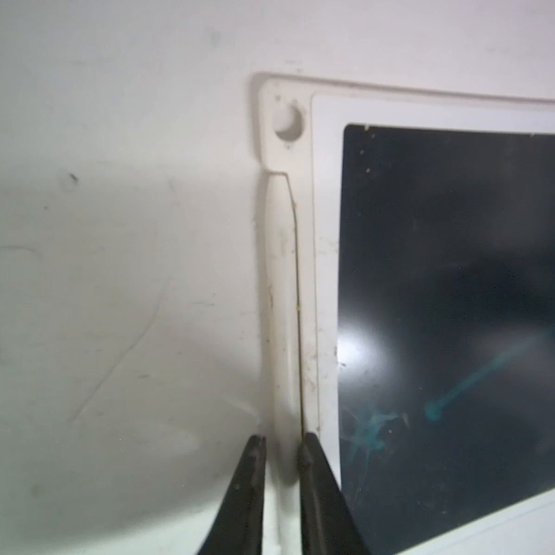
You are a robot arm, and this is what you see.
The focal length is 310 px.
<question>To set a block down between the drawing tablet at (542,268) and the white stylus at (282,288) in the image, which side of the white stylus at (282,288) should it go on, left or right?</question>
<answer>right</answer>
<question>With pixel x growing to the right, is the x of the drawing tablet at (542,268) minus the x of the white stylus at (282,288) positive or negative?</question>
<answer>positive</answer>
